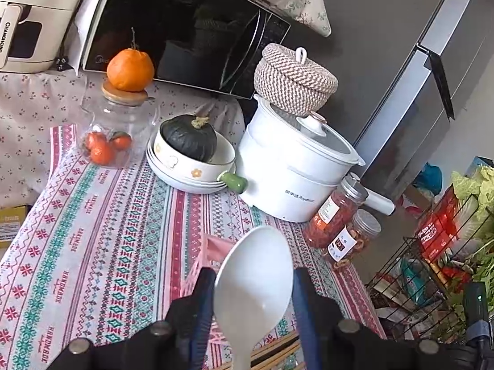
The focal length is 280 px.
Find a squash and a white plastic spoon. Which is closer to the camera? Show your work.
Squash: at (189, 134), depth ~ 42.7 cm
White plastic spoon: at (254, 281), depth ~ 12.9 cm
Comparison: 12.9 < 42.7
Closer to the camera: white plastic spoon
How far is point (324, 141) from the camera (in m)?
0.494
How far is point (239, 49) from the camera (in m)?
0.570
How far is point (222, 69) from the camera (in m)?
0.590
